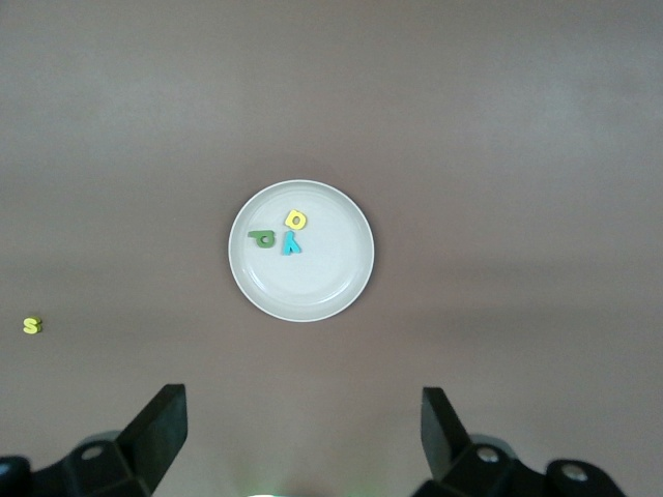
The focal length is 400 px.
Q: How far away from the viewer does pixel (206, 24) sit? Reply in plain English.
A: Somewhere near 0.510 m.
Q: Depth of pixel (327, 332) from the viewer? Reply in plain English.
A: It's about 0.595 m away.
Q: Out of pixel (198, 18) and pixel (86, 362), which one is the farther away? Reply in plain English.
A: That's pixel (86, 362).
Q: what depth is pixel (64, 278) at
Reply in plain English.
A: The camera is 0.578 m from pixel (64, 278).
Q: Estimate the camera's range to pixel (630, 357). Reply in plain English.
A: 0.603 m.
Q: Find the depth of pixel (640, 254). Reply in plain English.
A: 0.573 m from the camera.
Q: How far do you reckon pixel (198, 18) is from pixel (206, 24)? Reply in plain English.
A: Around 0.013 m, point to point.
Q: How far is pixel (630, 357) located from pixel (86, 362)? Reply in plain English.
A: Roughly 0.828 m.
